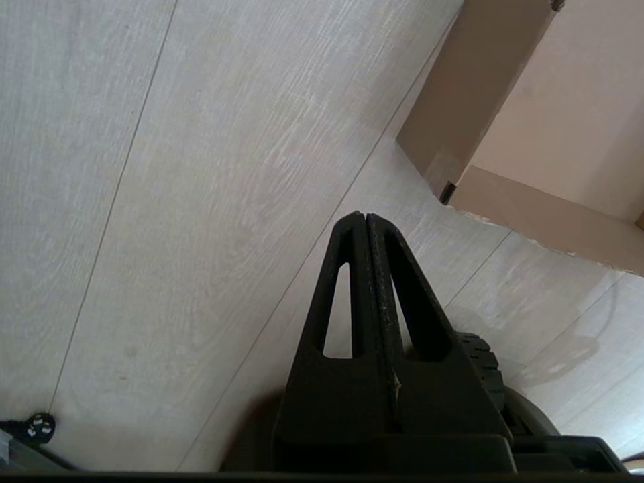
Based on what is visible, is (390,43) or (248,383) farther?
(248,383)

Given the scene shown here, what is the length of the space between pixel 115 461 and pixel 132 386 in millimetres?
172

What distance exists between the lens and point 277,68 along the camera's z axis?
33.3 cm

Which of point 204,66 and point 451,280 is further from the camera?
point 451,280

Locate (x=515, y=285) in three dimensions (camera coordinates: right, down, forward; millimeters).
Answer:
(228, 52, 508)

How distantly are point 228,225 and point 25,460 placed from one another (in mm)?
444

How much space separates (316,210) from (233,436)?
0.365m

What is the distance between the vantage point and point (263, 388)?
0.541 m

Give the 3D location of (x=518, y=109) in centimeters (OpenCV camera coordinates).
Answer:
(16.9, -11.4, 37.4)

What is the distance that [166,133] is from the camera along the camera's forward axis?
1.133ft

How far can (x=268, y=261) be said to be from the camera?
0.431 meters

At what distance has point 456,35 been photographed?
326 mm

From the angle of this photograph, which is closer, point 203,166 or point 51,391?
point 203,166

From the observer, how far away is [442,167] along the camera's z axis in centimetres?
29.5

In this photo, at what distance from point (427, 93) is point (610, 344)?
0.487 meters

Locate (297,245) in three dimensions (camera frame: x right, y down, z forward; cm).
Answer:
(-2.4, 0.4, 42.6)

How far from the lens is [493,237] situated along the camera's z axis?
463mm

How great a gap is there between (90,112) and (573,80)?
39.0 cm

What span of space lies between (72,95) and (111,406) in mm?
374

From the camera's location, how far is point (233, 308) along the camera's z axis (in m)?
0.461

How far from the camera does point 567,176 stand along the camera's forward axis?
412 mm
